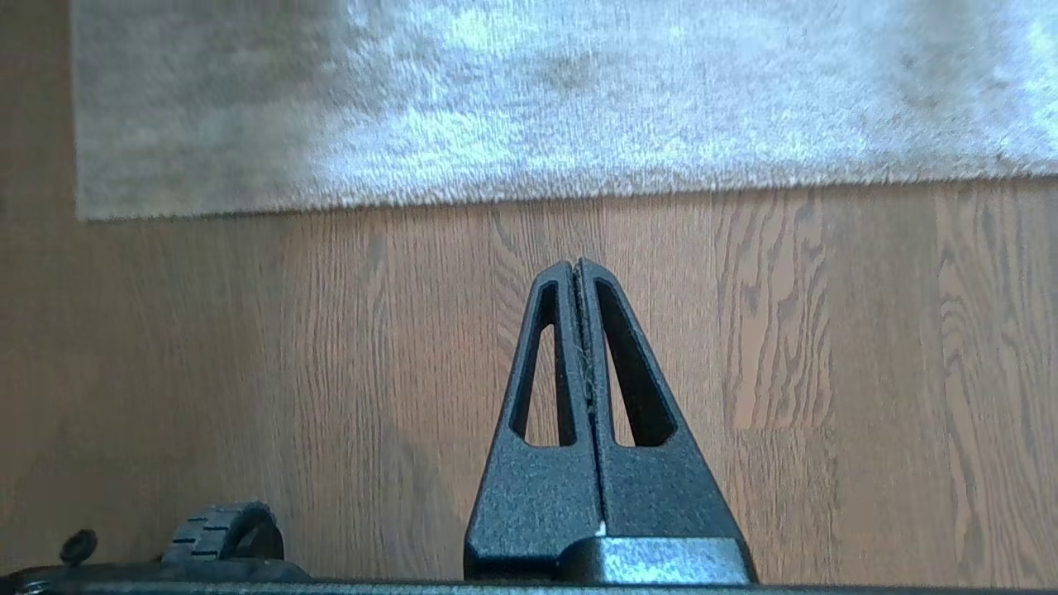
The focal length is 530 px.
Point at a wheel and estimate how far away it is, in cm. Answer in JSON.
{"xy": [233, 531], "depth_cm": 50.9}
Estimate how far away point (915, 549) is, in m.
0.581
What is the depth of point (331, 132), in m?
0.600
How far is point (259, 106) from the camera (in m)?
0.602
